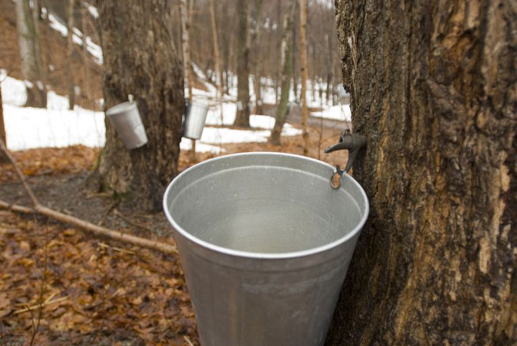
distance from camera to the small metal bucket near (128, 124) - 8 ft
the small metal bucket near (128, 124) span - 1 ft
